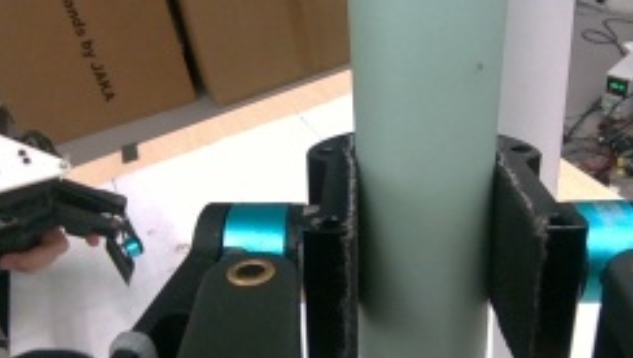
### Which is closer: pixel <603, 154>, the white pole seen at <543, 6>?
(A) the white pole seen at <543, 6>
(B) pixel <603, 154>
(A)

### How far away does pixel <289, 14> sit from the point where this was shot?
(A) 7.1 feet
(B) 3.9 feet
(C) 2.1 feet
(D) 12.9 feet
(A)

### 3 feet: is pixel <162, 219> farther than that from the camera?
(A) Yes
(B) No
(B)

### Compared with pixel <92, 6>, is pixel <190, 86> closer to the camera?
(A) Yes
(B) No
(B)

